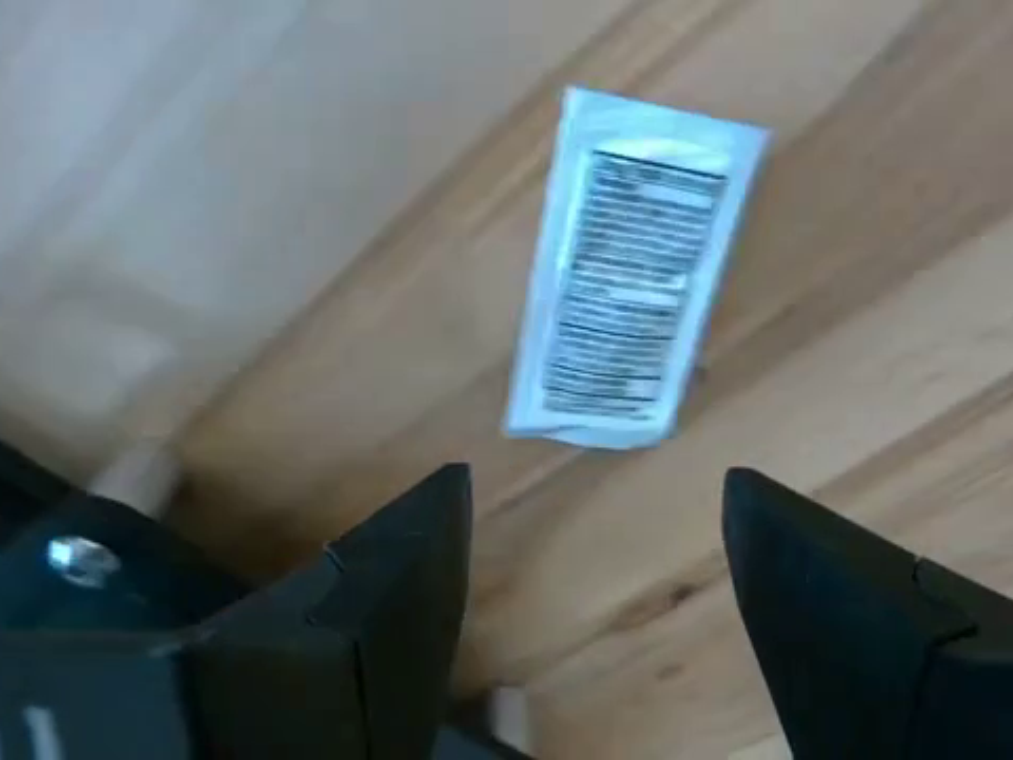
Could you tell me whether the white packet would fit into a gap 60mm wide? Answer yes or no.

Yes.

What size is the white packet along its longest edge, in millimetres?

61mm.

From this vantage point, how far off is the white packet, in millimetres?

106mm.

